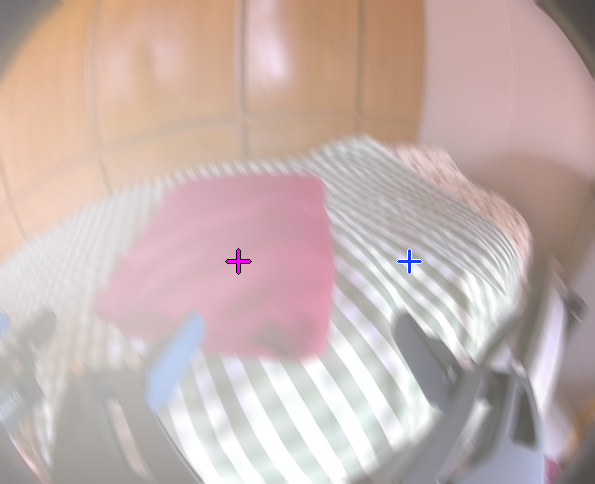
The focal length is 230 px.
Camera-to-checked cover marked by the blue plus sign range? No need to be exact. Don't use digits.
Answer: twenty-six centimetres
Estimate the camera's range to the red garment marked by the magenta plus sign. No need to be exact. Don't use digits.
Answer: seventeen centimetres
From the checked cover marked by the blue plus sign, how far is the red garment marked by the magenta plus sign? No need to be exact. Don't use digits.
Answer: twenty-one centimetres
